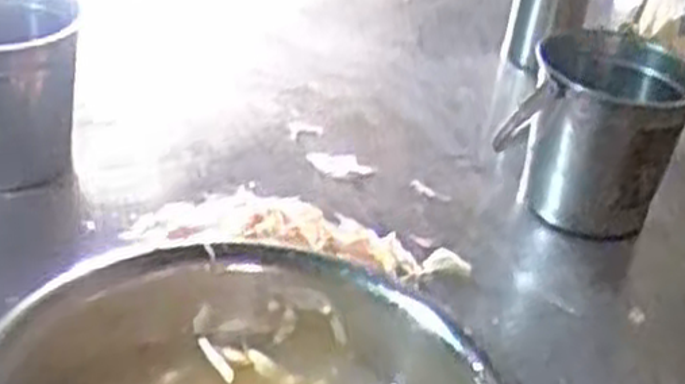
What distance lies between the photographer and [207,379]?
0.647 meters

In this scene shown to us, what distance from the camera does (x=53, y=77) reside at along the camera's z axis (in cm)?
83.1

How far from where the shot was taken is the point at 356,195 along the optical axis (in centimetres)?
89.9

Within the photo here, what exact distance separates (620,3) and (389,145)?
28.19 inches

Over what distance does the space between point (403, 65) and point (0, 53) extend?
488mm

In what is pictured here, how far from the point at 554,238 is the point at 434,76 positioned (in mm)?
297

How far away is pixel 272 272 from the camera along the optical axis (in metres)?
0.659

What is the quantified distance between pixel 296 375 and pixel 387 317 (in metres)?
0.069

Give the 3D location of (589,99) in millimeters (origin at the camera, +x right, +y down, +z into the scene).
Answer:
(192, -72, 839)

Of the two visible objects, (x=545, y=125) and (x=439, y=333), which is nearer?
(x=439, y=333)

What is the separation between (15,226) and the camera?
828mm

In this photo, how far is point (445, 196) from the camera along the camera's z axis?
3.036ft

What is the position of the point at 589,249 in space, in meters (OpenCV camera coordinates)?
(0.207, 0.048, 0.906)

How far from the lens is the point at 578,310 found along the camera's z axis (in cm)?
84.2

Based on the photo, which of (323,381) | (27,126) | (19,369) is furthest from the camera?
(27,126)

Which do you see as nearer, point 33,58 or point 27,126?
point 33,58

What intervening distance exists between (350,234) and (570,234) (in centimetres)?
20.6

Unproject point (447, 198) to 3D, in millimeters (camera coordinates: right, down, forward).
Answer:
(90, 5, 921)

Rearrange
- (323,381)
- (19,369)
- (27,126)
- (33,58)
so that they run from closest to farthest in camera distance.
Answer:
1. (19,369)
2. (323,381)
3. (33,58)
4. (27,126)

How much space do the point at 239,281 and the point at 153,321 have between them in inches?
2.25

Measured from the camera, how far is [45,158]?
923 millimetres

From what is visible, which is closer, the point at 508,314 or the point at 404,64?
the point at 508,314

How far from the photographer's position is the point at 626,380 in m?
0.750
